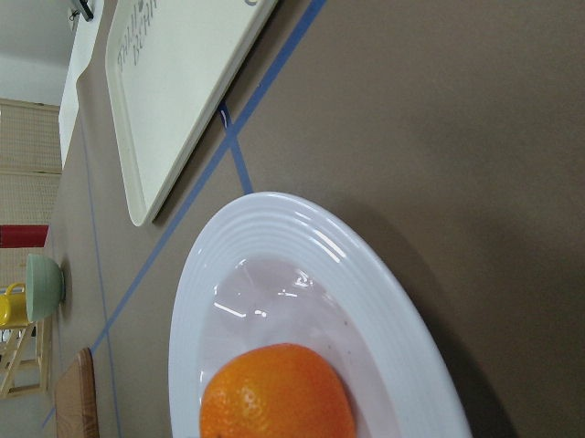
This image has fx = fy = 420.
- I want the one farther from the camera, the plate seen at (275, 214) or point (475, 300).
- The plate seen at (275, 214).
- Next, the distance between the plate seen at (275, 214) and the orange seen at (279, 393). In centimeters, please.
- 7.4 cm.
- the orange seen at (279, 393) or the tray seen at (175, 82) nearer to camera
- The orange.
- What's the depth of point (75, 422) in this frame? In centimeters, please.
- 65.7 cm.
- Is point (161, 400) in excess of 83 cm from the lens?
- No.
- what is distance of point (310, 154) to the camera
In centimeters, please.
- 22.4 cm.
